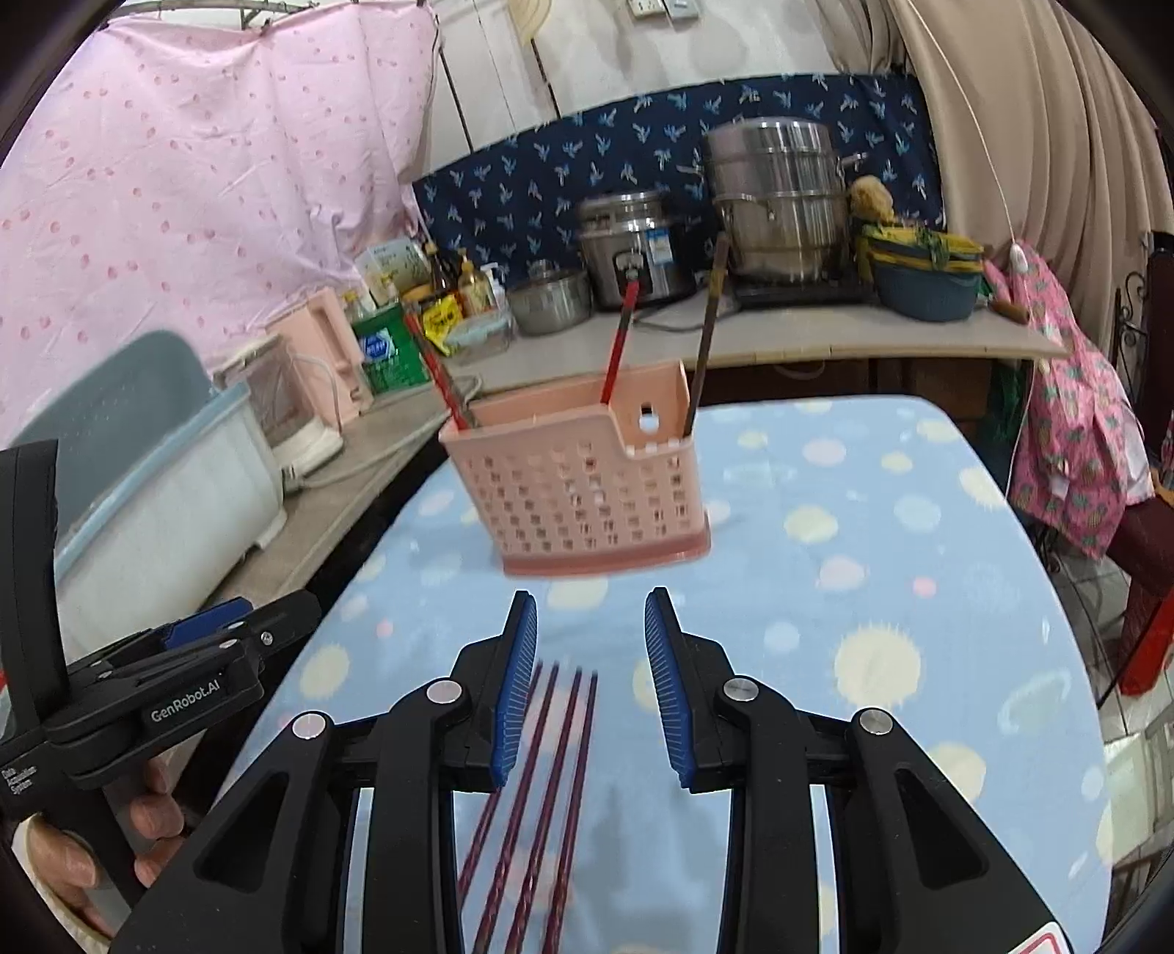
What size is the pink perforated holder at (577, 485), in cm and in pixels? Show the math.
Actual span ≈ 17.8 cm
Edge pixels: (469, 493), (695, 458)
Span in the image = √((695 - 469)² + (493 - 458)²) = 229 px
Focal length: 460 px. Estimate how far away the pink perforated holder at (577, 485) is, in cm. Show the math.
Distance = focal length · actual span / span in the image = 460 · 17.8 / 229 = 35.8 cm
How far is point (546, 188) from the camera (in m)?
1.018
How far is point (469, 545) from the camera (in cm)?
46.0
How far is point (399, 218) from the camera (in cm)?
105.5
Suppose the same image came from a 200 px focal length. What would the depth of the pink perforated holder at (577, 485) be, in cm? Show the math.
Distance = focal length · actual span / span in the image = 200 · 17.8 / 229 = 15.5 cm
